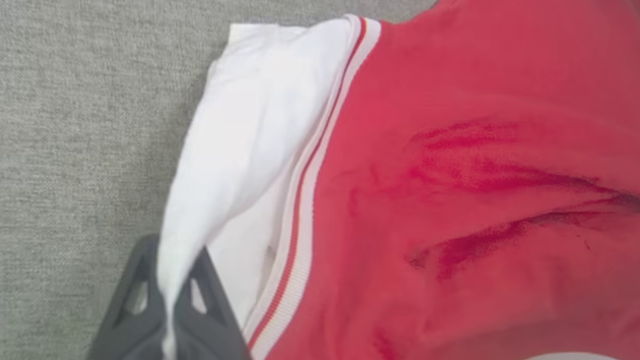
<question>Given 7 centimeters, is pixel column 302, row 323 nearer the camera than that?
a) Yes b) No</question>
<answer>b</answer>
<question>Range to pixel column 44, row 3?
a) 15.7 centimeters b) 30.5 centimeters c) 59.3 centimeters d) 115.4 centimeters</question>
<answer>a</answer>
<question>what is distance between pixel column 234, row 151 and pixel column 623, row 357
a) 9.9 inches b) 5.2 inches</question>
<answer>a</answer>
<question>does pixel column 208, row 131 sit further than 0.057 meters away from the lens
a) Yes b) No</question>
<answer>a</answer>
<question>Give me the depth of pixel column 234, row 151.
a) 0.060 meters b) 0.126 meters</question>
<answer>b</answer>
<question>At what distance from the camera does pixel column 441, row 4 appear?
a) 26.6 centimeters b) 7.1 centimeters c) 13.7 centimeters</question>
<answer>a</answer>
